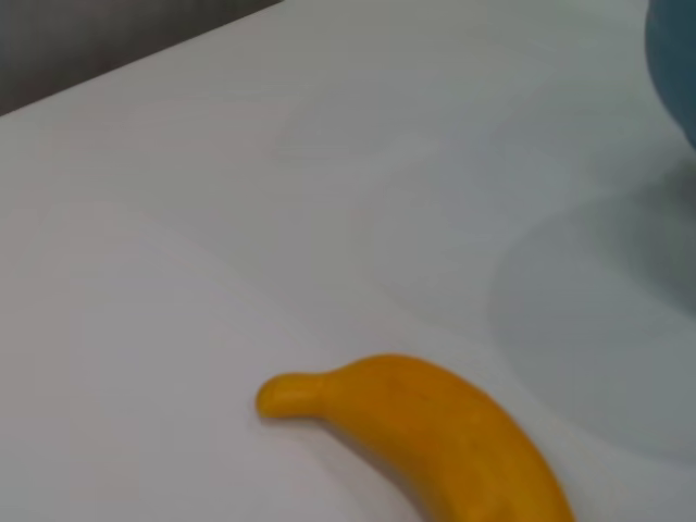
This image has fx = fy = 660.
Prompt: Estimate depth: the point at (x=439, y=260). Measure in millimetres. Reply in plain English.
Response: About 304 mm from the camera.

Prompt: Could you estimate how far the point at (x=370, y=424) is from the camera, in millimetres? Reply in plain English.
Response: The camera is 219 mm from the point at (x=370, y=424).

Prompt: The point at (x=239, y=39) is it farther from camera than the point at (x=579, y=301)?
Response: yes

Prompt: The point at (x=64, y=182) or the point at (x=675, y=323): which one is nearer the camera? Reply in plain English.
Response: Looks like the point at (x=675, y=323).

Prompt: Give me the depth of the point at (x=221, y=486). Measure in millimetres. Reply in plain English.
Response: I'd estimate 228 mm.

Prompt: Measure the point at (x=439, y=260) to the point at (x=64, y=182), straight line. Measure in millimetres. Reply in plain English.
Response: Just about 218 mm.

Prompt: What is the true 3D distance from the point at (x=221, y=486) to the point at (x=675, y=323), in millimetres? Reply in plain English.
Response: My estimate is 186 mm.

